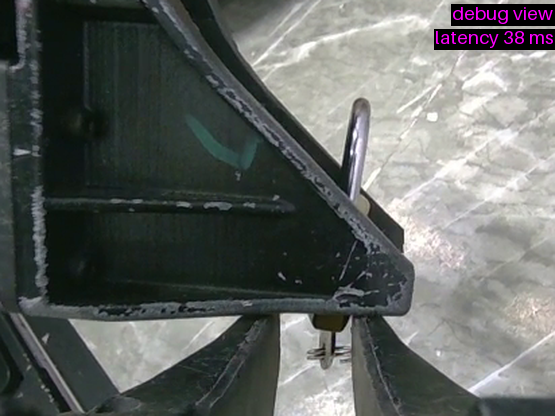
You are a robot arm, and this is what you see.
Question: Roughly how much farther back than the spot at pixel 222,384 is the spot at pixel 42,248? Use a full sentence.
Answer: The front-to-back separation from the spot at pixel 222,384 back to the spot at pixel 42,248 is 2.2 centimetres.

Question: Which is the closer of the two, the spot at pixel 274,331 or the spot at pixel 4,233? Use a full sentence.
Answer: Looking at the spot at pixel 274,331 and the spot at pixel 4,233, the camera sits closer to the spot at pixel 4,233.

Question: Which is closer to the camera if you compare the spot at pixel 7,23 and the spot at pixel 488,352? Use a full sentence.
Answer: Of the spot at pixel 7,23 and the spot at pixel 488,352, the shallower in depth is the spot at pixel 7,23.

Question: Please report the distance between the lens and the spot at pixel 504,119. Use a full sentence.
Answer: Relative to the camera, the spot at pixel 504,119 sits at a depth of 28.0 centimetres.

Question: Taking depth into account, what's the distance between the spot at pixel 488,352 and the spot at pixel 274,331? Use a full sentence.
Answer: The spot at pixel 488,352 and the spot at pixel 274,331 are 14.7 centimetres apart.

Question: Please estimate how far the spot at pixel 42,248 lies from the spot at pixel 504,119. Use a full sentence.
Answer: The distance separating the spot at pixel 42,248 and the spot at pixel 504,119 is roughly 24.8 centimetres.

